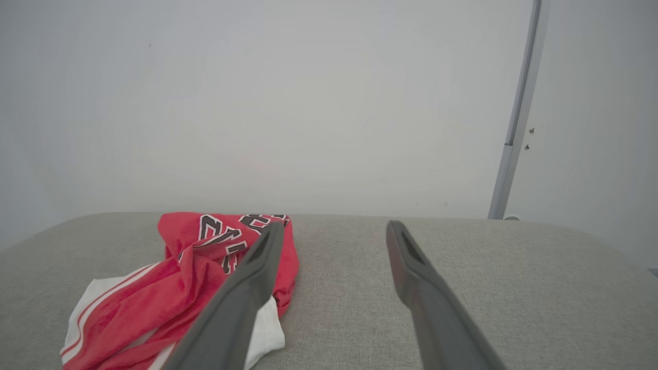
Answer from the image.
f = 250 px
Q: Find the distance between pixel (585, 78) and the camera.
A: Maybe 51.6 centimetres.
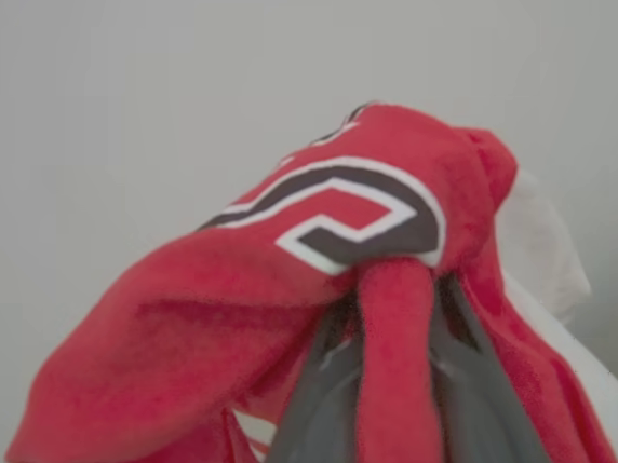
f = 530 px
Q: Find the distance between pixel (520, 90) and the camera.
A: Maybe 52.1 centimetres.
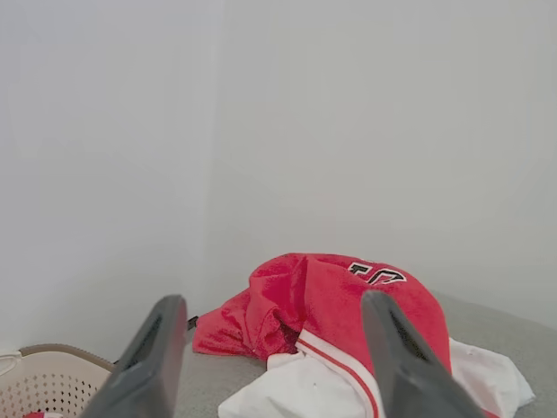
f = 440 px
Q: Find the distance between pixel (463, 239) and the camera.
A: Maybe 68.8 centimetres.
